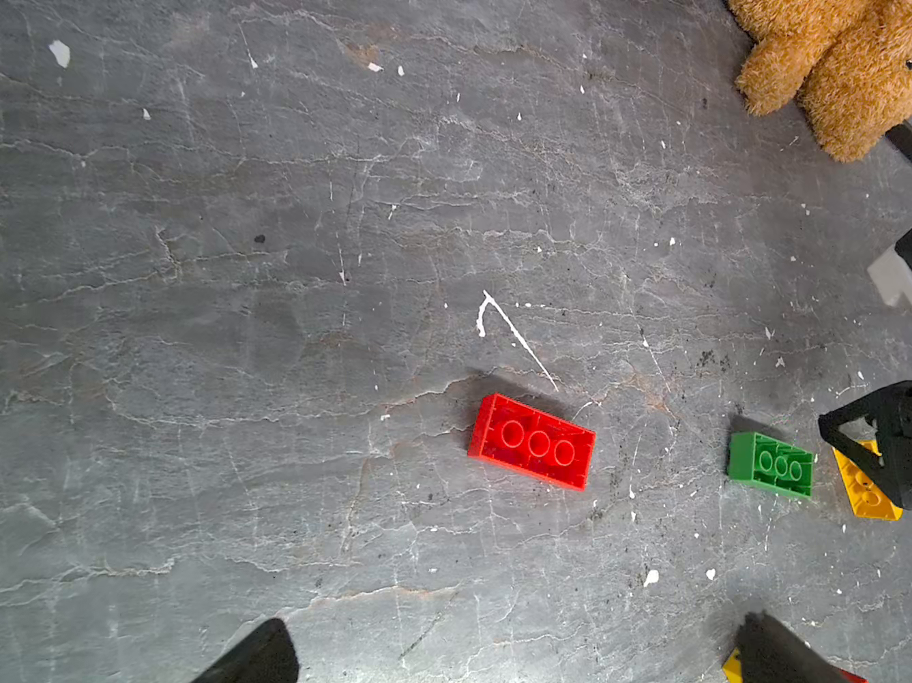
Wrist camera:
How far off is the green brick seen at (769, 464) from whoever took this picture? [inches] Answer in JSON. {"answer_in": 12}
